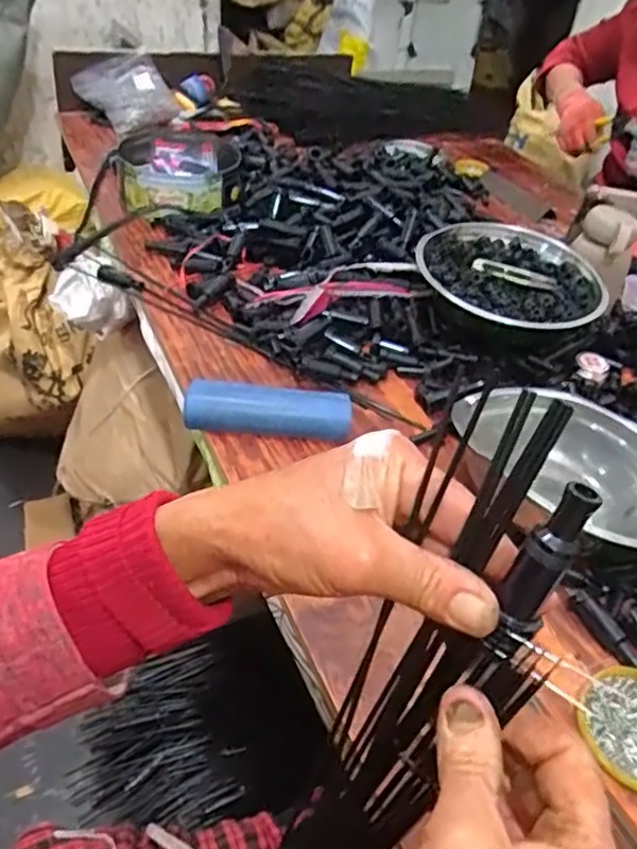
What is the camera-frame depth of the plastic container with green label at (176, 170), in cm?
99.6
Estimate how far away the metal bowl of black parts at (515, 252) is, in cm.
79.0
